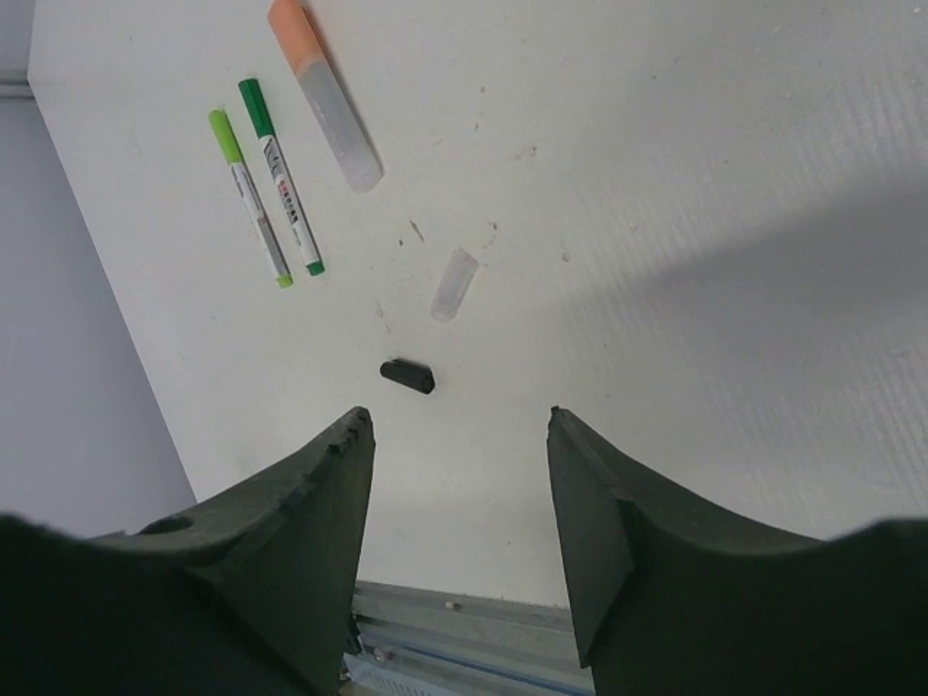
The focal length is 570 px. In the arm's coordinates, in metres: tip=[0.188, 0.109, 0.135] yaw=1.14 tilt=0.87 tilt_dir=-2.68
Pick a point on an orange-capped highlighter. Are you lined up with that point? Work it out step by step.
Orange-capped highlighter: pixel (297, 25)
Where the gripper would land if lowered vertically: (661, 314)
Offset right in the image ≈ -0.224 m
Offset up in the image ≈ 0.124 m
Image right, in the arm's axes = (cos(yaw), sin(yaw)) = (cos(1.14), sin(1.14)) = (0.418, 0.909)
Image up, in the arm's axes = (-sin(yaw), cos(yaw)) = (-0.909, 0.418)
Move = offset right × image right + offset up × image up = -0.224 × (0.418, 0.909) + 0.124 × (-0.909, 0.418) = (-0.206, -0.152) m
Target = tip + move = (0.188, 0.109) + (-0.206, -0.152) = (-0.018, -0.043) m
Length of the move = √((-0.206)² + (-0.152)²) = 0.256 m
Lined up (within 0.02 m)? 0.256 ≥ 0.02, so no
